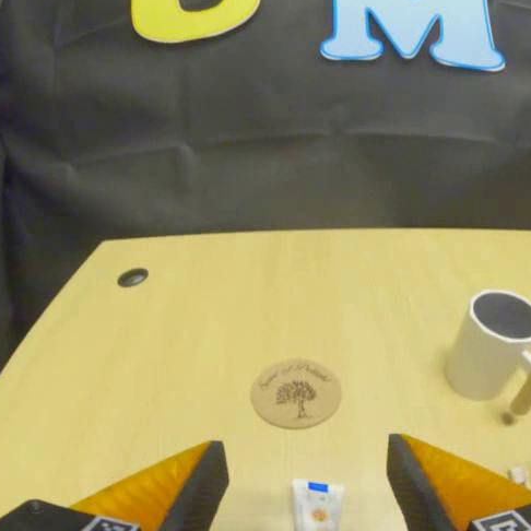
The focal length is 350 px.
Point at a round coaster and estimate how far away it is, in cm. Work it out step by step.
Pixel: (298, 385)
Opposite edges: (253, 401), (340, 386)
Apparent size = √((340 − 253)² + (401 − 386)²) = 88 px
Real size ≈ 9.5 cm
Distance from the camera = focal length × real size ÷ apparent size = 350 × 9.5 ÷ 88 = 37.8 cm
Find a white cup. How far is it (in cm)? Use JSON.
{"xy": [503, 325], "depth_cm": 33.3}
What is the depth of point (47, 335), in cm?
43.9
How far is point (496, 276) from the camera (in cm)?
53.0
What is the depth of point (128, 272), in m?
0.59
